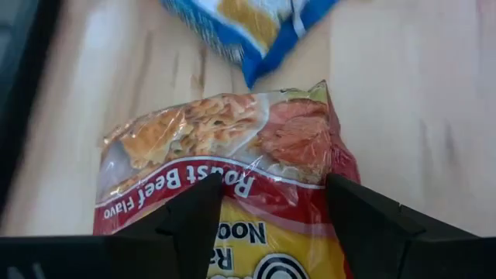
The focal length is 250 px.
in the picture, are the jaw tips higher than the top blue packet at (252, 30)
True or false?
false
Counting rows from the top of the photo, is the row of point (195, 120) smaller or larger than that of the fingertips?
smaller
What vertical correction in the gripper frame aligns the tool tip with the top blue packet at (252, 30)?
up: 6.6 cm
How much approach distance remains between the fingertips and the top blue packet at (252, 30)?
roughly 6.1 cm
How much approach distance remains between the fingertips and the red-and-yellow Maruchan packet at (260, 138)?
roughly 0.8 cm
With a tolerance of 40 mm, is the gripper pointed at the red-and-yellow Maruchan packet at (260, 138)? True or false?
true
